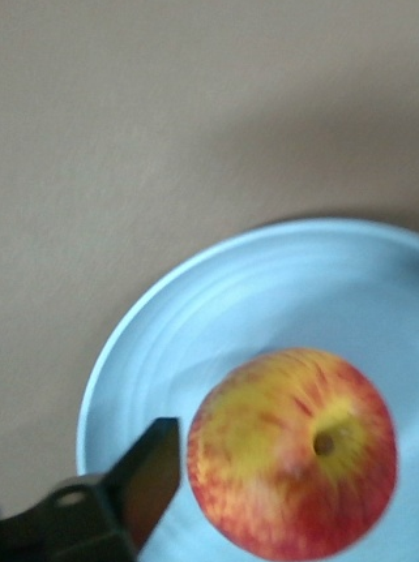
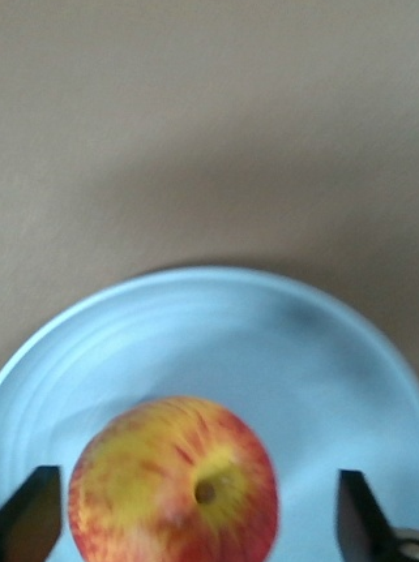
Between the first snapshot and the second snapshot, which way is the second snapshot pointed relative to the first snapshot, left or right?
right
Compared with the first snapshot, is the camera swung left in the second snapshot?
no
